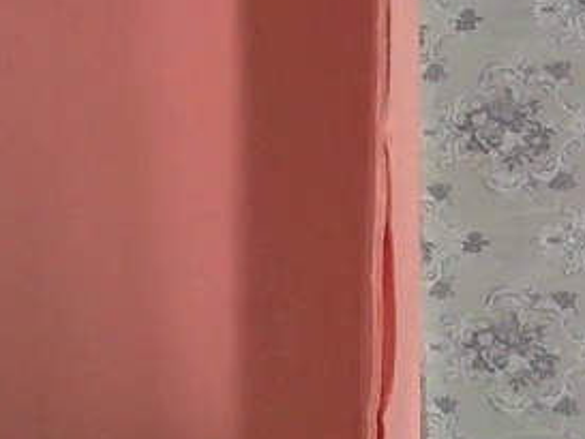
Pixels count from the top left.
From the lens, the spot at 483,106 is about 16.9 in away.
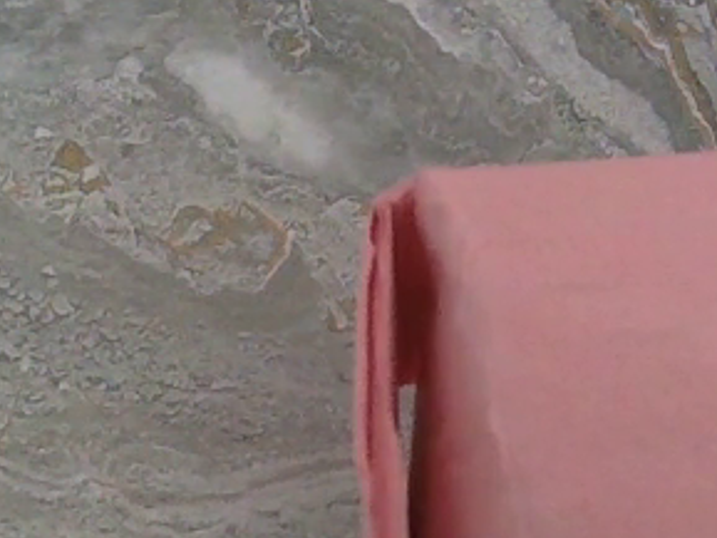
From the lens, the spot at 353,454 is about 7.1 in away.
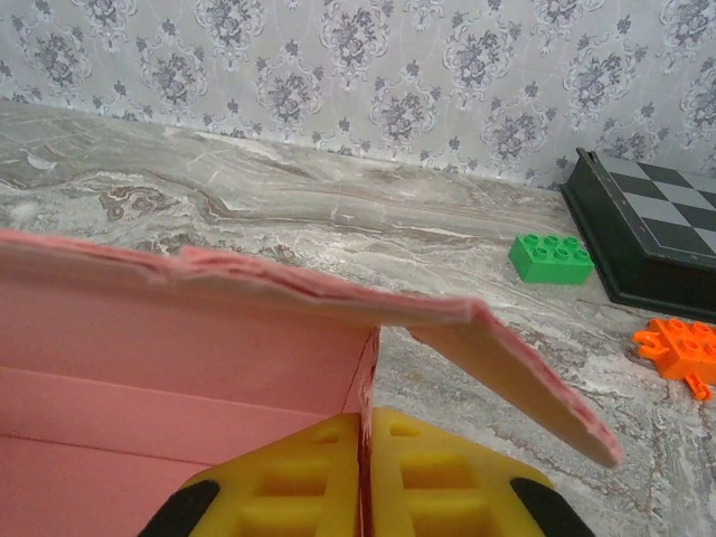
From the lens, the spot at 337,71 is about 16.5 in away.
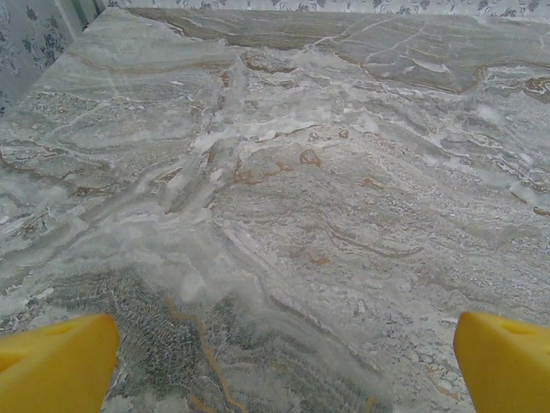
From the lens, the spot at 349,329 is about 6.0 in away.
